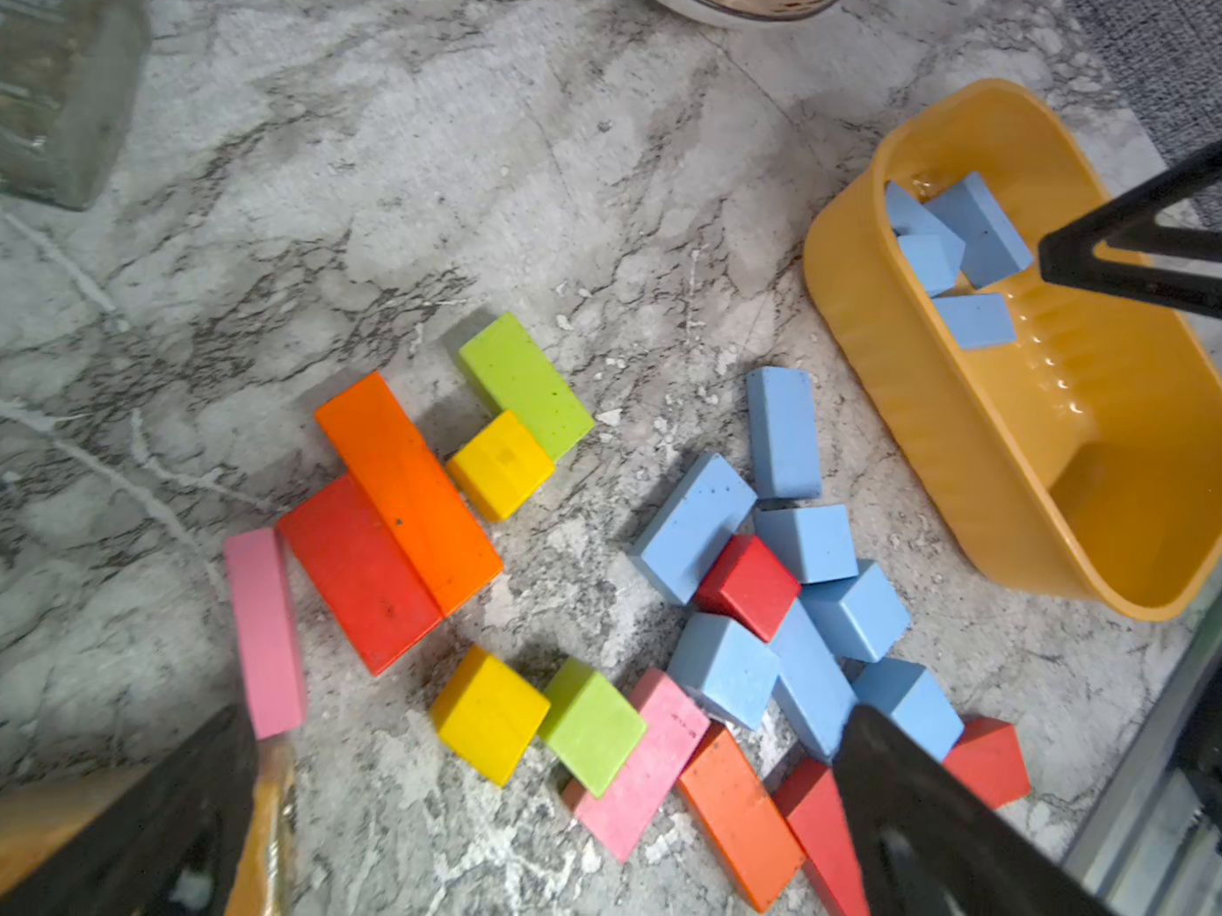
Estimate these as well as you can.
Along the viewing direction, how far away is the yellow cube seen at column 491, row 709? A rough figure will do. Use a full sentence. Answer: The distance from the camera to the yellow cube seen at column 491, row 709 is 20 centimeters.
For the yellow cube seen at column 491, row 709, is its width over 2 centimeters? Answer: Yes.
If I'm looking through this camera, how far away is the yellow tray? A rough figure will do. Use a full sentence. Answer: Relative to the camera, the yellow tray sits at a depth of 35 centimeters.
